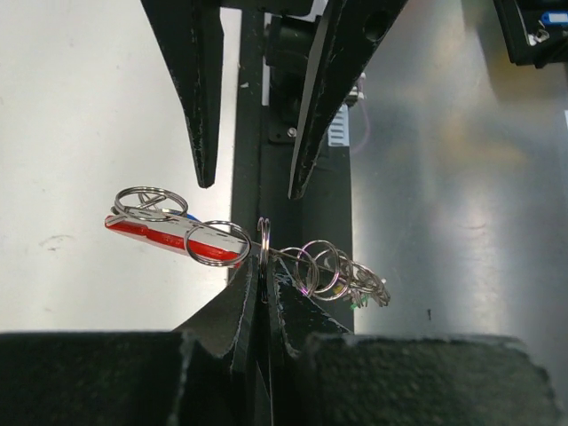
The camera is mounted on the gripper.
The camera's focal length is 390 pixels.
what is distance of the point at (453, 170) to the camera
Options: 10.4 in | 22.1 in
22.1 in
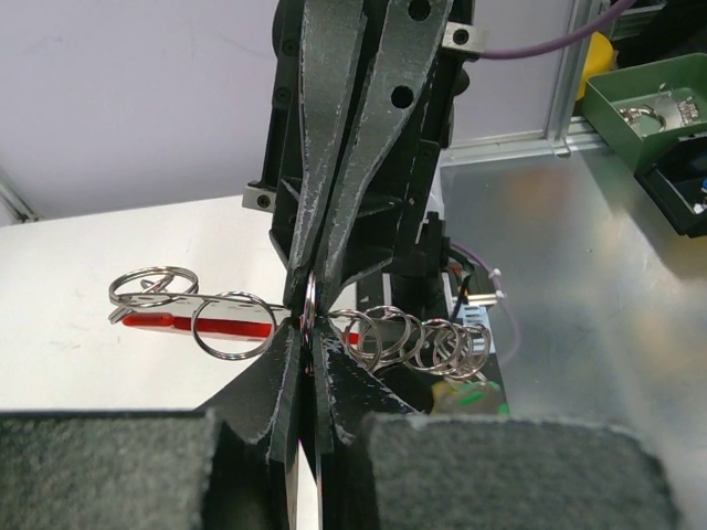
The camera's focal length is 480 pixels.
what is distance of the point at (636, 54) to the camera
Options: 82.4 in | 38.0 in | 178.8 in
82.4 in
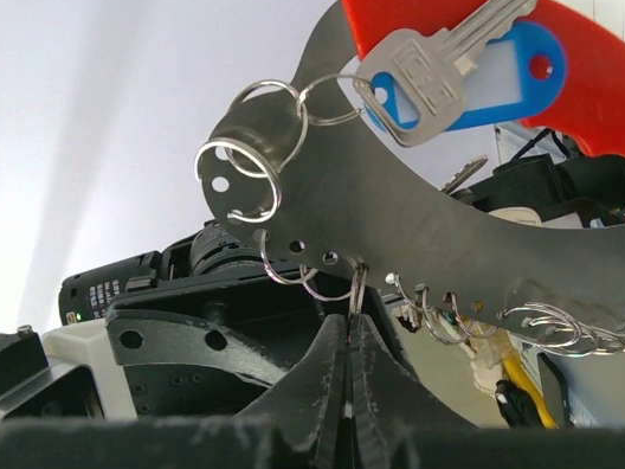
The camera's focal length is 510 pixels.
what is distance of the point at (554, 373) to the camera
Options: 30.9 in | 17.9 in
30.9 in
